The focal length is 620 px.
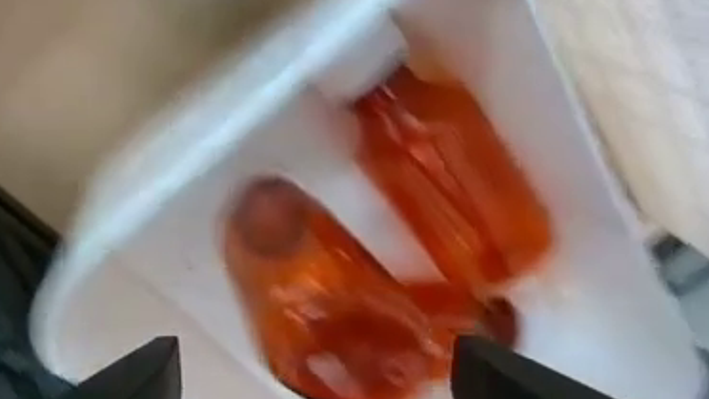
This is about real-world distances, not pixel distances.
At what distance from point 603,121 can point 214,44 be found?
0.532 ft

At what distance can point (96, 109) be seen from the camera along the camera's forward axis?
198mm

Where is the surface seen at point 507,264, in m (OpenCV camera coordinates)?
(0.056, 0.024, 0.237)

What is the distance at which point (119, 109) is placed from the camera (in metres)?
0.201

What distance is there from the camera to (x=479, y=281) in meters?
0.241

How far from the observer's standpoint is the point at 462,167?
218 millimetres

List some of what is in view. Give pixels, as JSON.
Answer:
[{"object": "small white dish", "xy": [138, 226]}]

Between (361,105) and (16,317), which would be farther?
(361,105)

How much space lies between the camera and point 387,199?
23.8cm

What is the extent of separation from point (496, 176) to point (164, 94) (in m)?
0.117

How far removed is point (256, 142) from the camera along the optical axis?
0.217 metres

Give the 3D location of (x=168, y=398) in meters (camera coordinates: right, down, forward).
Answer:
(-0.028, 0.030, 0.088)

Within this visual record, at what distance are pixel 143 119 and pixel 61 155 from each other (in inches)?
1.19

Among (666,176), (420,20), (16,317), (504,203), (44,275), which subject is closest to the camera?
(16,317)

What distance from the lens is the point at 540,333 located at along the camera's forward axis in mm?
270

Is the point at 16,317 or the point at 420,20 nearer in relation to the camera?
the point at 16,317

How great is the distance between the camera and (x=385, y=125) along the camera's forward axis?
214 millimetres

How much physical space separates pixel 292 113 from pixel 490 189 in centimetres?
7.4
